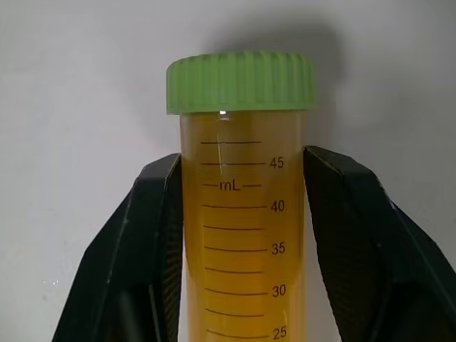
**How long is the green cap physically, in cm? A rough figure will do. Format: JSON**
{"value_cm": 3}

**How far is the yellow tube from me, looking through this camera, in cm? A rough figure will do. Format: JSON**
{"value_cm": 8}

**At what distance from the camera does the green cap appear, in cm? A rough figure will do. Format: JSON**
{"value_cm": 8}

